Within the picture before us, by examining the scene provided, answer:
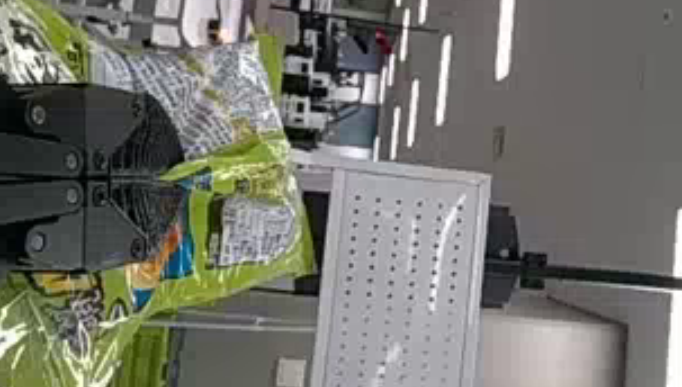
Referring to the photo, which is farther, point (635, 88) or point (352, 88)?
point (352, 88)

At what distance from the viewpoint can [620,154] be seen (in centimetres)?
245.9

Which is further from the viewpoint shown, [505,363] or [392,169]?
[505,363]

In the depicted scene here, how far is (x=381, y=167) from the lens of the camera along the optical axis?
576 millimetres

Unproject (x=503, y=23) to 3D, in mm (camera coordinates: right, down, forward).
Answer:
(1471, -1545, 4341)

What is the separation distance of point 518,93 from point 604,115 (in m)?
1.314

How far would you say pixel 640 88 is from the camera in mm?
2351

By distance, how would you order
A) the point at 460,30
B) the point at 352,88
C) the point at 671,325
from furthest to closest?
the point at 352,88
the point at 460,30
the point at 671,325

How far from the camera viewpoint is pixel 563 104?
3120 millimetres

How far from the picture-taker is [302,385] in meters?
2.203

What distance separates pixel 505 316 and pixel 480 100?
3119 mm

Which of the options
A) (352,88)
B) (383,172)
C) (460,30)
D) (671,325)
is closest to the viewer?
(383,172)

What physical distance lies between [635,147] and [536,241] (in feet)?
3.632

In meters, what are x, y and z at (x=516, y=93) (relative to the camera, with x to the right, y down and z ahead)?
(1.448, -0.828, 3.965)

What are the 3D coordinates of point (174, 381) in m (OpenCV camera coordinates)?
(-0.663, 0.748, 1.968)

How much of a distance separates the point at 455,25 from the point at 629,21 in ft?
12.092

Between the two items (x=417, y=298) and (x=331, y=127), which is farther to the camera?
(x=331, y=127)

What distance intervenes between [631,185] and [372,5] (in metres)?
5.865

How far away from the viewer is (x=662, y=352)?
201.5cm

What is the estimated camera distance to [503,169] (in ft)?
13.344

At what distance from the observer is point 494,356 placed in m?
2.234

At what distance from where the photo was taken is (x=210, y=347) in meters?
2.191

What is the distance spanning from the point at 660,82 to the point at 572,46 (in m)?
1.009
